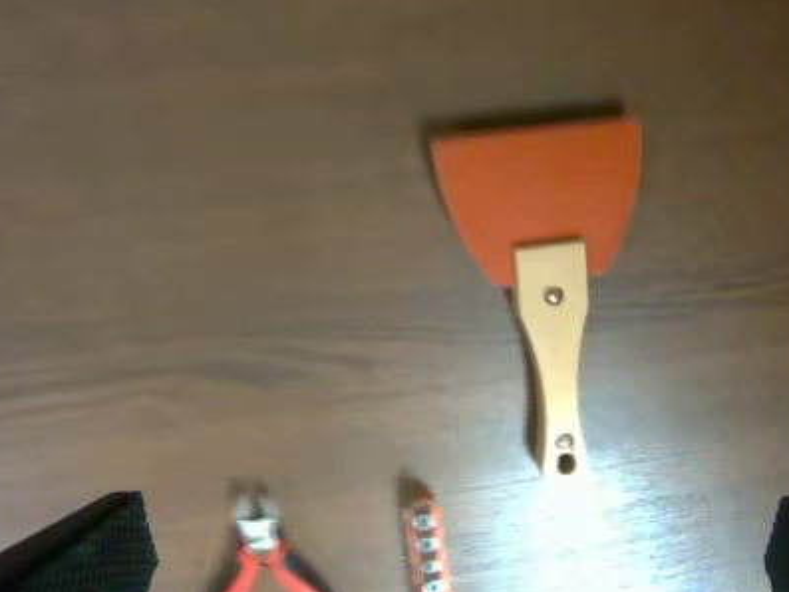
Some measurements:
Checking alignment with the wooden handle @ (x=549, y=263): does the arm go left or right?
Right
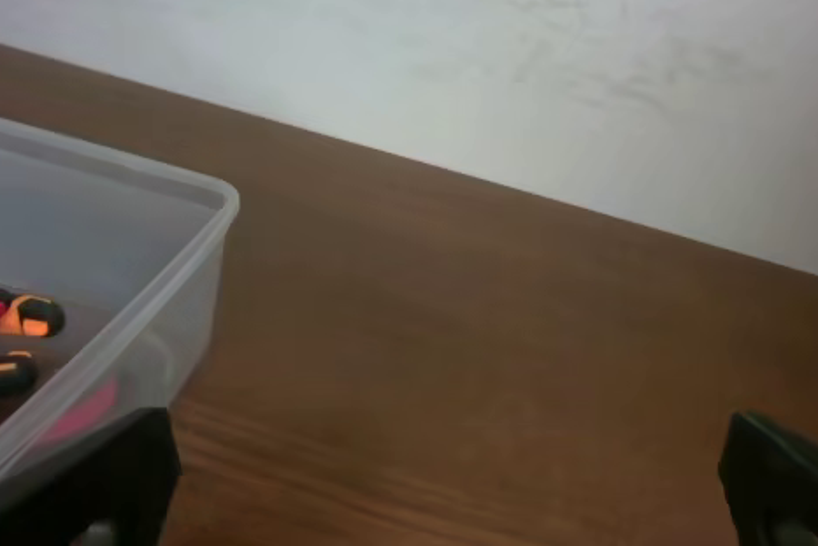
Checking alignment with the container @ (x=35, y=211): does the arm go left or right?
Left
